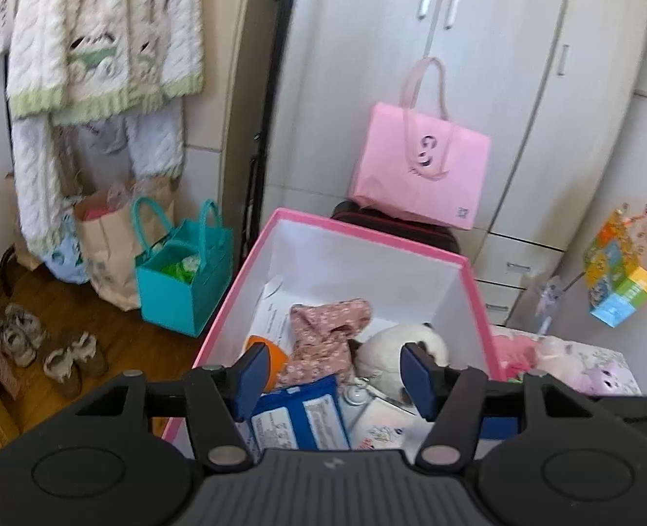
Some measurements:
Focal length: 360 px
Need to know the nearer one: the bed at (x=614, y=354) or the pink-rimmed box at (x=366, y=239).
the pink-rimmed box
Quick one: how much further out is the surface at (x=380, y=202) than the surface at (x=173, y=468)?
approx. 82 cm
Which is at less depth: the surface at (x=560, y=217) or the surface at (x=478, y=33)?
the surface at (x=478, y=33)
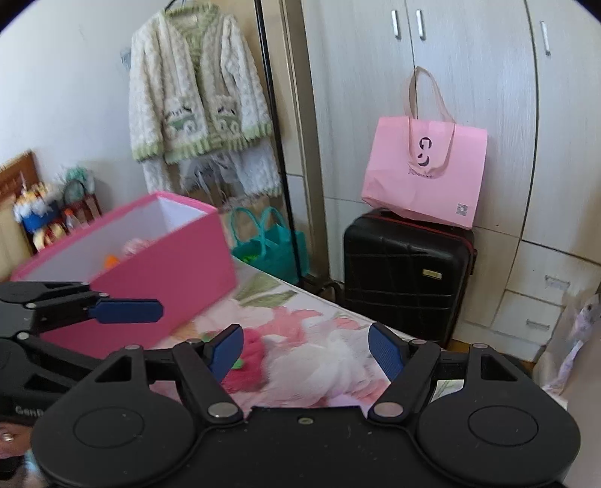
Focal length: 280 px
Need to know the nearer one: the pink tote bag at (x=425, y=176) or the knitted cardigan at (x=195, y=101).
the pink tote bag
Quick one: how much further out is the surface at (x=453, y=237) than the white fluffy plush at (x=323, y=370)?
approx. 44 cm
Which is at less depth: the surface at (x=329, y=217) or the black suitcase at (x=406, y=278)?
the black suitcase at (x=406, y=278)
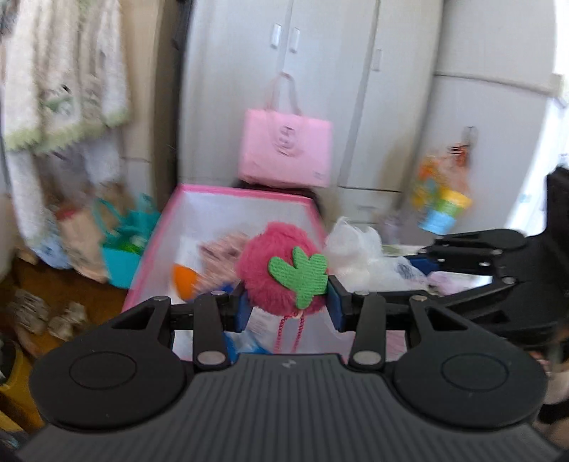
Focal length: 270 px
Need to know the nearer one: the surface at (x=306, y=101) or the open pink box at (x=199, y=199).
the open pink box at (x=199, y=199)
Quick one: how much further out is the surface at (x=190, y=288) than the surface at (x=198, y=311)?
approx. 22 cm
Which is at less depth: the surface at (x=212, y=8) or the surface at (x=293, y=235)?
the surface at (x=293, y=235)
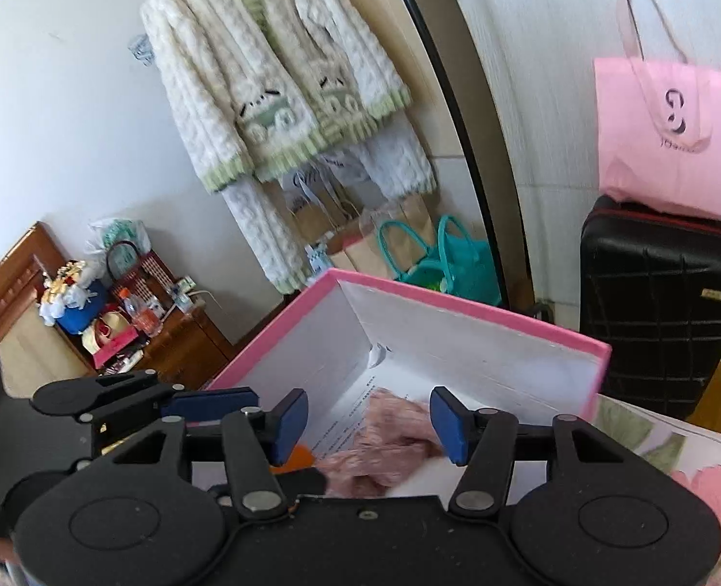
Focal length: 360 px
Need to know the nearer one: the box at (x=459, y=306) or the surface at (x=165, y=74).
the box at (x=459, y=306)
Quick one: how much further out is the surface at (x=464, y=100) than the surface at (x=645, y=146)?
approx. 44 cm
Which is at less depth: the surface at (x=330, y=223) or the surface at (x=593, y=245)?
the surface at (x=593, y=245)
